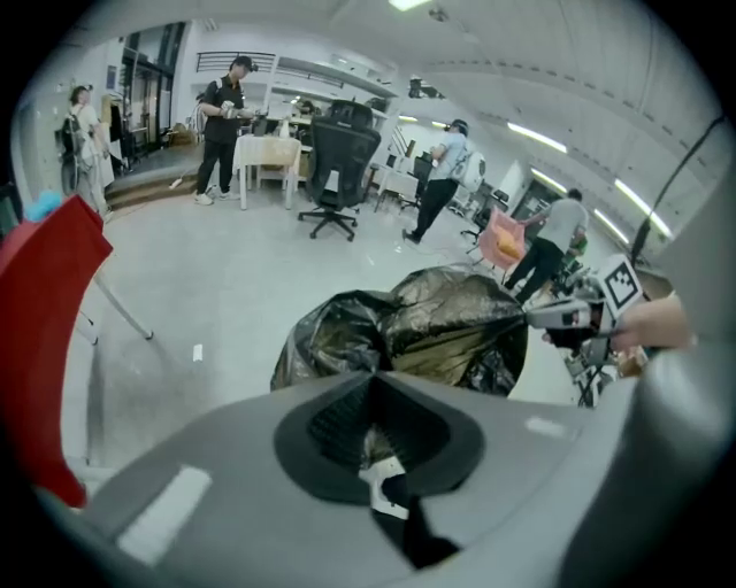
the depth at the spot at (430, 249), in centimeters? 221.1 centimeters
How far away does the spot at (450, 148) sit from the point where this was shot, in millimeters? 1414 millimeters
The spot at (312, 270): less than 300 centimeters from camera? yes
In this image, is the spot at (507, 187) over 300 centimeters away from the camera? yes
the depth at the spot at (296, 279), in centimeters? 116.4 centimeters
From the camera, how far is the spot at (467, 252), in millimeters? 2700 millimeters
